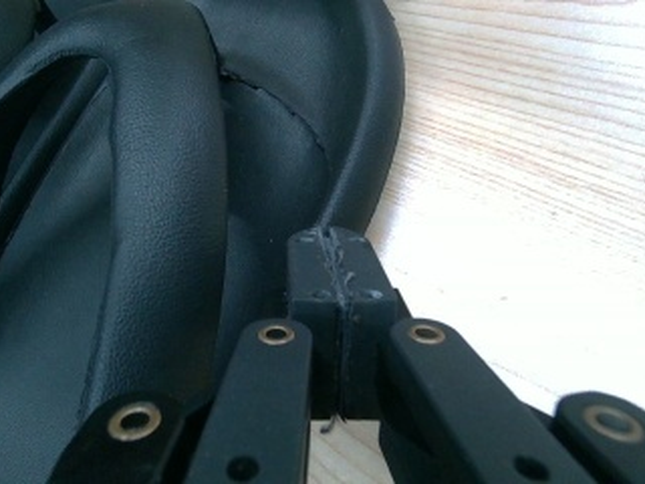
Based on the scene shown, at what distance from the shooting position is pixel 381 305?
78 mm

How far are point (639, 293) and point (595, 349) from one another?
18 millimetres

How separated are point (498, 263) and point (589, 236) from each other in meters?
0.02

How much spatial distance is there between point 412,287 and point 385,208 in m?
0.03

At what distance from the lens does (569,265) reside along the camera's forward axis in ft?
0.39

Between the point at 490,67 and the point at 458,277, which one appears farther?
the point at 490,67

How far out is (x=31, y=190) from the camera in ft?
0.59

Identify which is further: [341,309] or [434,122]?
[434,122]

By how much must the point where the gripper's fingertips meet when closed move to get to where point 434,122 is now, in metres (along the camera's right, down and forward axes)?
(0.035, -0.045, 0.031)

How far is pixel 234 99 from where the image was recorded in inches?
6.36

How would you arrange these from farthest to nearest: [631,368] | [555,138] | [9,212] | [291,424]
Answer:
1. [9,212]
2. [555,138]
3. [631,368]
4. [291,424]

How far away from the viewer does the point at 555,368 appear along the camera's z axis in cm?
11.2

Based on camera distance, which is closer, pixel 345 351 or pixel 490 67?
pixel 345 351

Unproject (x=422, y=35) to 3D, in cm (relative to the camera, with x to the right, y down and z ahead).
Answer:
(3.5, -7.3, 15.6)

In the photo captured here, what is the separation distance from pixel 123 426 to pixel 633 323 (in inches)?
4.58

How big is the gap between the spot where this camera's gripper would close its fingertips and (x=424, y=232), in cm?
3.6

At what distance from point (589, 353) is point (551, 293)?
0.65 inches

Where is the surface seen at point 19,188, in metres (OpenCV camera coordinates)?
(-0.132, -0.023, 0.180)

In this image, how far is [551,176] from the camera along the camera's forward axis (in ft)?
0.42

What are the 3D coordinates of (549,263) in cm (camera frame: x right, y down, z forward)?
(6.0, 0.6, 12.1)

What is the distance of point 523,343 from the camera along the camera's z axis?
116 millimetres

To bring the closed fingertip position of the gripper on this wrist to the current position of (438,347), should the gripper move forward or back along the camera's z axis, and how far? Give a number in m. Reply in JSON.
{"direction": "back", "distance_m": 0.042}

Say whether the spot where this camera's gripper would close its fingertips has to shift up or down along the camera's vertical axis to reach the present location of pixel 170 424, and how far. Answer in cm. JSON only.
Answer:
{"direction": "down", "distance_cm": 1.7}

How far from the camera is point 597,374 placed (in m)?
0.11

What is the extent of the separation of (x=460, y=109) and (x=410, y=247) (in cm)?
4.9

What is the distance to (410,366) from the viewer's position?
66mm

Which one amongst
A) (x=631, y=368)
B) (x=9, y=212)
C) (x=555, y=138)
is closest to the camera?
(x=631, y=368)
